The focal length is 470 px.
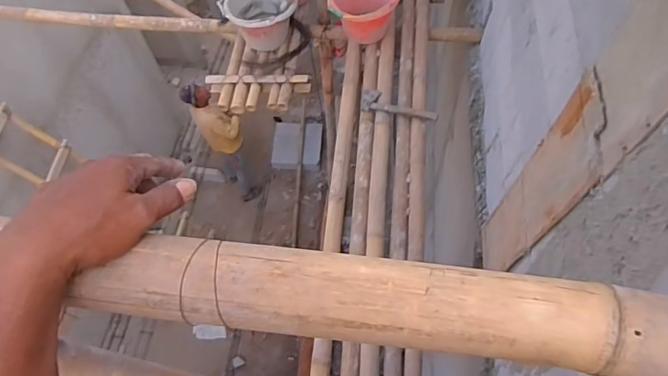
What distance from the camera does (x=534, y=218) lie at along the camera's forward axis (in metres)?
1.249

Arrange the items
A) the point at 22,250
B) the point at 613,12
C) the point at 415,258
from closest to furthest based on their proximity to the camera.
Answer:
the point at 22,250
the point at 613,12
the point at 415,258

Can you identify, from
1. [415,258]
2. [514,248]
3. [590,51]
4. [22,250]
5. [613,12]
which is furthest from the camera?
[415,258]

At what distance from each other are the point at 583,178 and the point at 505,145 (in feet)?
2.188

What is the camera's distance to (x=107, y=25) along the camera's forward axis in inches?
91.15

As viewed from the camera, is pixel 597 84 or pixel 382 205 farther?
pixel 382 205

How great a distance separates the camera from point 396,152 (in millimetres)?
1814

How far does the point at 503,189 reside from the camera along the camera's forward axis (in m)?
1.584

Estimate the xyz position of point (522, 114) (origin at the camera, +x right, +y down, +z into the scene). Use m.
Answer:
(0.587, -0.230, 1.469)

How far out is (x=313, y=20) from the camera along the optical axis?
220.2cm

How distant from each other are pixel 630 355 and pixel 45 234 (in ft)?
1.323

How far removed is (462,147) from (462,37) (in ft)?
2.078

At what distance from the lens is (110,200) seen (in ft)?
1.137

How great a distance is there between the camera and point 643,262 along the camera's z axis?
73.9 cm

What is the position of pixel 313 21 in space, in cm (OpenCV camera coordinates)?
(-9.5, -78.0, 220.9)

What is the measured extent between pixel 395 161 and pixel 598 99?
923 millimetres

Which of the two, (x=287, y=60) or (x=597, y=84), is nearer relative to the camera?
(x=597, y=84)

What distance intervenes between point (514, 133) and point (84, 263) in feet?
4.734

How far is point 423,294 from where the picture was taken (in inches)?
13.38

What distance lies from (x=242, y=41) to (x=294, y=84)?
1.224 feet

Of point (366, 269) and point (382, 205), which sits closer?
point (366, 269)

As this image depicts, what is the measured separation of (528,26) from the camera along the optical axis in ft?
4.689

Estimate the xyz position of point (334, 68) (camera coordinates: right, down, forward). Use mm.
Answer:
(2, -637, 2515)
